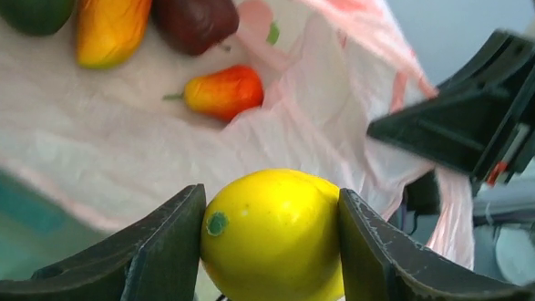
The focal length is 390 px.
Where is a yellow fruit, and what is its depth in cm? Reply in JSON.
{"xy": [268, 234], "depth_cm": 12.0}
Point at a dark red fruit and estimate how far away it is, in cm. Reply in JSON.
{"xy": [196, 18], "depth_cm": 34.7}
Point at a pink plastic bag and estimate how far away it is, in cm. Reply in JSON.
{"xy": [118, 160], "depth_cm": 23.4}
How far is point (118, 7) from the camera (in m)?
0.31
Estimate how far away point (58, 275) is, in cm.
6.8
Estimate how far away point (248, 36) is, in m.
0.46
